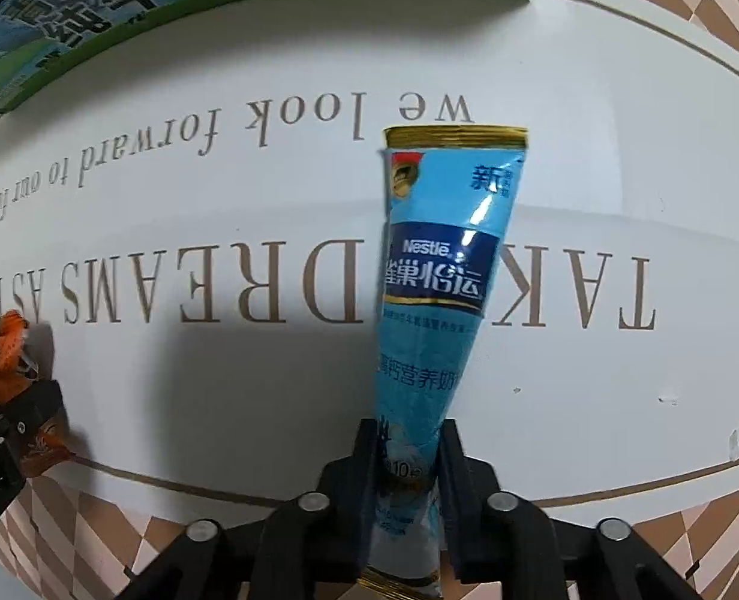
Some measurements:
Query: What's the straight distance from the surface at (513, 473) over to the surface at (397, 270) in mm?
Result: about 81 mm
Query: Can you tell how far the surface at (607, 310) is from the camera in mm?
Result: about 105 mm
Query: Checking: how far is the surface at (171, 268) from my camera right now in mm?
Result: about 118 mm
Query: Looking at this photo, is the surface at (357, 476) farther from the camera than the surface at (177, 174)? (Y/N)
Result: N
